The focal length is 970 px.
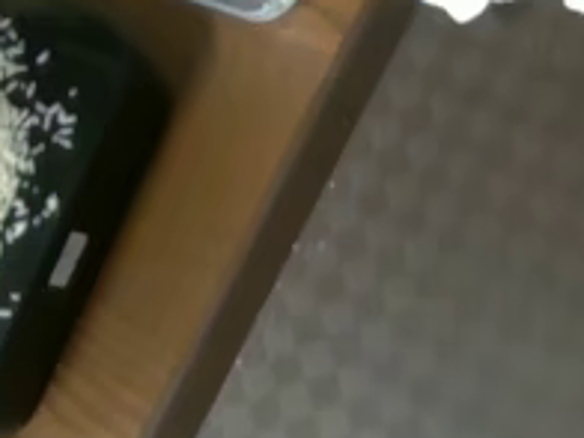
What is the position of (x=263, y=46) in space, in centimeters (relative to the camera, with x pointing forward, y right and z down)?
(40.9, -1.0, -7.1)

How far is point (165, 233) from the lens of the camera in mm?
408

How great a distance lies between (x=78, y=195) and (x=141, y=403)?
0.086 metres

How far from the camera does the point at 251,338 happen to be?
14.77 inches

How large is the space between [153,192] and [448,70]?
0.133 meters

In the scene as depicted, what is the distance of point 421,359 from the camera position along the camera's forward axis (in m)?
0.344

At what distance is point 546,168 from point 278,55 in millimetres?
125

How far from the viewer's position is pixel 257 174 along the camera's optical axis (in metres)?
0.396

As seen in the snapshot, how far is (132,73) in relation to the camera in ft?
1.275

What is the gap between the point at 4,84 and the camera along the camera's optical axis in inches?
18.09

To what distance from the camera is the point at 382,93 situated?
37.7 cm

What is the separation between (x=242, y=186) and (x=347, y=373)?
9.1cm

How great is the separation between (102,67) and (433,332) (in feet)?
0.631

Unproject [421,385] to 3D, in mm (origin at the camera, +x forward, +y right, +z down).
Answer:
(342, 47, 60)

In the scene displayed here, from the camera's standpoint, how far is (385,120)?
373 mm

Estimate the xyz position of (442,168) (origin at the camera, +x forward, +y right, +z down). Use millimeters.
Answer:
(359, 57, -19)

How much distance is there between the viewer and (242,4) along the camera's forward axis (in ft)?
1.354

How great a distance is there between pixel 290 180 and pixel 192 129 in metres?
0.061
